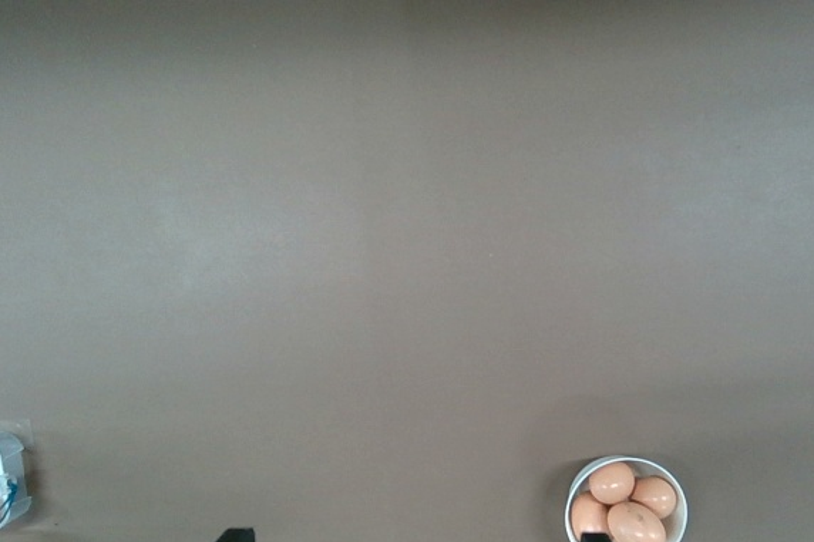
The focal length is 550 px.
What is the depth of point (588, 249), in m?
0.556
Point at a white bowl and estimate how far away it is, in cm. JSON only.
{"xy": [643, 468], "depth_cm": 55.2}
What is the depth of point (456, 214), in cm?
55.5
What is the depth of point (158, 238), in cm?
56.2
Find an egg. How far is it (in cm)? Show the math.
Position in the image: (612, 482)
Edges: (590, 492), (634, 475)
Size in the image = √((634 − 590)² + (492 − 475)²) = 47 px
Real size ≈ 4.8 cm
Depth = focal length × real size / size in the image = 550 × 4.8 / 47 = 56.2 cm
